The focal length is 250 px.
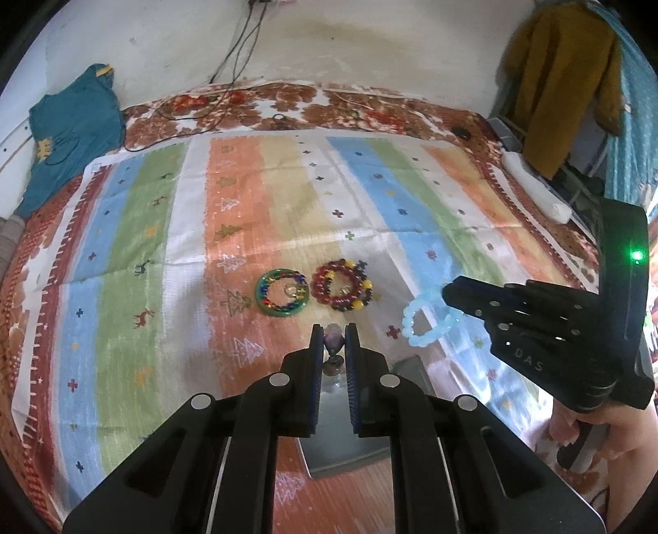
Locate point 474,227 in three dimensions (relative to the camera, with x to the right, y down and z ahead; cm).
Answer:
(33.2, -10.2, 52.4)

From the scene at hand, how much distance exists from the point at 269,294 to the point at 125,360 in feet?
0.732

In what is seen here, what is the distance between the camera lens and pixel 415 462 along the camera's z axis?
0.044m

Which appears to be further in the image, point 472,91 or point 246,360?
point 472,91

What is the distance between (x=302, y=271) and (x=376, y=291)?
4.36 inches

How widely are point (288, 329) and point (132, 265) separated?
0.266m

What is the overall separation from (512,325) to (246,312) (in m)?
0.289

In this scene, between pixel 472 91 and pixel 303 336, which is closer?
pixel 303 336

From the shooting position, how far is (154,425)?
0.188m

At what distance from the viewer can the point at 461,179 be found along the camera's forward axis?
2.186 ft

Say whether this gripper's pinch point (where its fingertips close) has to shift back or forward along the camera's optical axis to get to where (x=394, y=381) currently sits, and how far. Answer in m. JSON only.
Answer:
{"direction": "back", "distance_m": 0.053}

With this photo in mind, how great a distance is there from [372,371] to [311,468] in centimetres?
21.4

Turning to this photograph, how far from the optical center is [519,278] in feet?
1.481

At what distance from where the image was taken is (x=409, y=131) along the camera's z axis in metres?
0.788

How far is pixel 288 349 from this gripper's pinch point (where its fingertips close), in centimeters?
18.1

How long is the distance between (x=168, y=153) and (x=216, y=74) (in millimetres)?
449

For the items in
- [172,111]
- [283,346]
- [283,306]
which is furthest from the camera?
[172,111]

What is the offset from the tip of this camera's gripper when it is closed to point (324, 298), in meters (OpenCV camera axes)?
(-0.012, 0.003, 0.212)

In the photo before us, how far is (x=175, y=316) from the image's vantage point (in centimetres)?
27.6

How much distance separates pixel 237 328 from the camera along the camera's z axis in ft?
0.954

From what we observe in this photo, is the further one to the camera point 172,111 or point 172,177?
point 172,111

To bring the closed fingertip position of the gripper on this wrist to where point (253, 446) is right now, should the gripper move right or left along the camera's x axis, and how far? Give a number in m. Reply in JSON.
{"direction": "left", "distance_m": 0.019}

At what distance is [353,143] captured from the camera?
652mm

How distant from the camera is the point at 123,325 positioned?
0.812 ft

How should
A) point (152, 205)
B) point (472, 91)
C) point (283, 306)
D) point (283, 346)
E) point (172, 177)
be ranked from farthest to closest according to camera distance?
point (472, 91)
point (172, 177)
point (152, 205)
point (283, 306)
point (283, 346)

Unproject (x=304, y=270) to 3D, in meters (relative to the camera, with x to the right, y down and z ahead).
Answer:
(-0.042, -0.001, 0.364)

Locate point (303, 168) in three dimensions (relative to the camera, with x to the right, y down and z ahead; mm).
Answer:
(-66, -224, 517)
